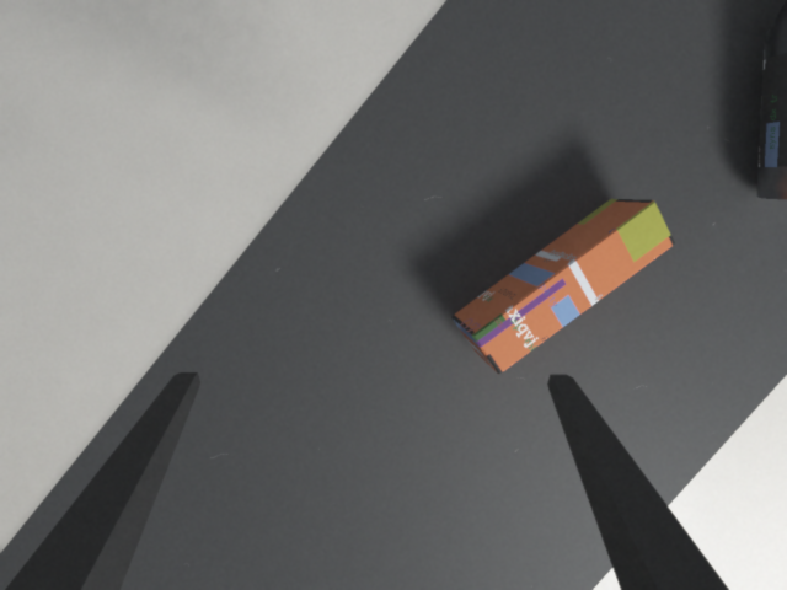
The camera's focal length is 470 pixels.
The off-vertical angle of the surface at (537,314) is 90°.
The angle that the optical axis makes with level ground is 74°.
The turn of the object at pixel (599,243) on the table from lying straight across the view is 35°.
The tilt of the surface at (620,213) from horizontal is 90°.
